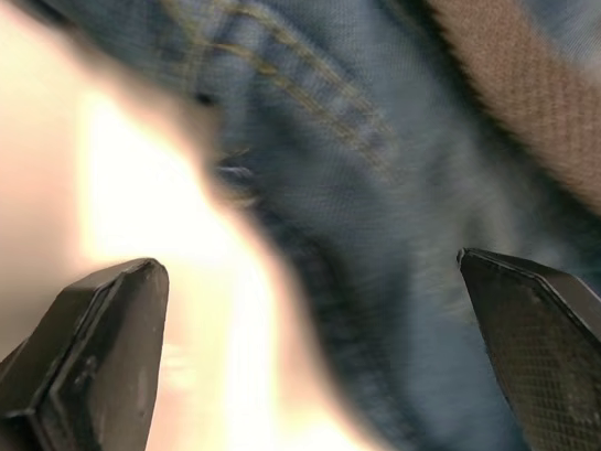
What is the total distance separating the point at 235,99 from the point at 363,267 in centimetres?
5.7

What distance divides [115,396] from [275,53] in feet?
0.24

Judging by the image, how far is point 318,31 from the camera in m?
0.10

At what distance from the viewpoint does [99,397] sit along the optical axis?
0.204 feet

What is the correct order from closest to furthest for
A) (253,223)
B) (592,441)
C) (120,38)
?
(592,441), (120,38), (253,223)

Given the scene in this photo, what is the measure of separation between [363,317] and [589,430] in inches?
2.62

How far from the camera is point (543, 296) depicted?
7.1cm

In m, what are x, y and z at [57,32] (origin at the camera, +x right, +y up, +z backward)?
(-0.052, 0.041, -0.089)

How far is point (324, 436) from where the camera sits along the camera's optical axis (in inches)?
5.09

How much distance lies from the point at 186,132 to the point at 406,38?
0.232ft

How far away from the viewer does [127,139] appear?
0.10 m

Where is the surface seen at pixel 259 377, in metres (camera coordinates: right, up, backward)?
(-0.012, -0.042, -0.118)

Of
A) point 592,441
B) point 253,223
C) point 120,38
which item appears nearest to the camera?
point 592,441

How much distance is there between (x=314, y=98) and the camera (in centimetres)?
10.0

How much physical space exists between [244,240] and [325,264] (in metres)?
0.02

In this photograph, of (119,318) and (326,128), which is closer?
(119,318)

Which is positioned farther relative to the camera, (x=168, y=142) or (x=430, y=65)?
(x=430, y=65)

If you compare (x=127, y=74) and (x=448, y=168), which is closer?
(x=127, y=74)

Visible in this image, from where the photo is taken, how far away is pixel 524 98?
0.14 meters

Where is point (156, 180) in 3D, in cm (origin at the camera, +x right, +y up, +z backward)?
(-3.4, 1.1, -9.9)

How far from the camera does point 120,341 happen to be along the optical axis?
6.9 cm

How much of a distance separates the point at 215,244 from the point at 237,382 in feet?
0.12

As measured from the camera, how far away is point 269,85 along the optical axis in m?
0.09
